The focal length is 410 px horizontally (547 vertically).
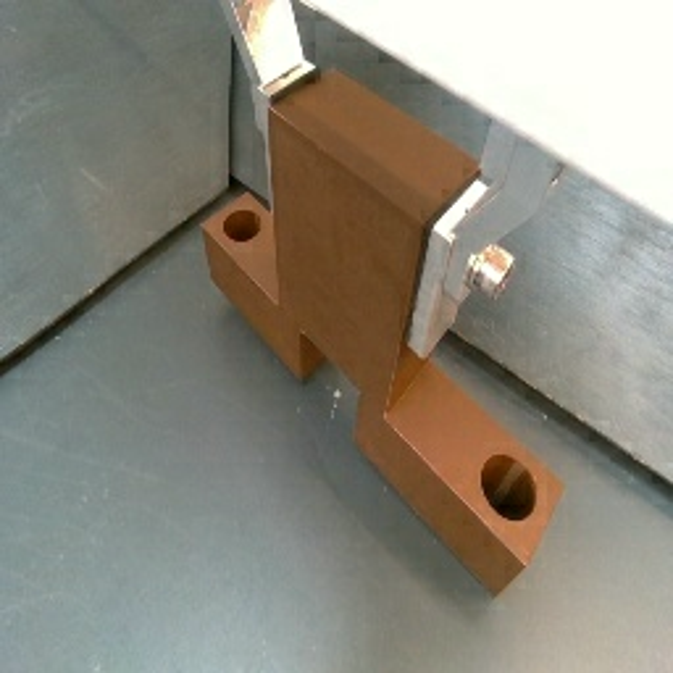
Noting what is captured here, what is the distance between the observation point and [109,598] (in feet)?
0.51

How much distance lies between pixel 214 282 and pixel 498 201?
174mm

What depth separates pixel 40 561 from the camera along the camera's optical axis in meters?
0.16

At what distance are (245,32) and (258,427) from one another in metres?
0.12

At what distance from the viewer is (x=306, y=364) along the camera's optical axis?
202 millimetres

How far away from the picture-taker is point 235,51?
292 mm

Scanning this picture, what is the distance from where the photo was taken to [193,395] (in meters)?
0.20

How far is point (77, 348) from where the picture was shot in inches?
8.66

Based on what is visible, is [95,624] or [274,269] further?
[274,269]

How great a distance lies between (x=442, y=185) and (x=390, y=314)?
3.5 centimetres

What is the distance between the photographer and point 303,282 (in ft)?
0.55

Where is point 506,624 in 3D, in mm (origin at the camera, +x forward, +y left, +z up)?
(151, -66, -79)

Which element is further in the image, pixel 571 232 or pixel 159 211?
pixel 159 211

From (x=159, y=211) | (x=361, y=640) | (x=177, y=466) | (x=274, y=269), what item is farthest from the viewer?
(x=159, y=211)

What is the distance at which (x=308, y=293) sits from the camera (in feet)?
0.55

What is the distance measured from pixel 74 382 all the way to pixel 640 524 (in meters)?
0.27

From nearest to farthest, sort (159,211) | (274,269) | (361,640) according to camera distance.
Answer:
(361,640)
(274,269)
(159,211)

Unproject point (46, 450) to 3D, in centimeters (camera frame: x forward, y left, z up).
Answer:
(18.8, 13.1, -3.9)

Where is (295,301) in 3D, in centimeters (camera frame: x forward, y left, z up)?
(18.1, 1.4, 1.3)

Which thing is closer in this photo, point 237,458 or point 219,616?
point 219,616

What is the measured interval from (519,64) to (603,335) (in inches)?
6.09

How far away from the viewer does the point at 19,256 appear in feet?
0.70

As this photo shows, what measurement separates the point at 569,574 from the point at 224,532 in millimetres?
138
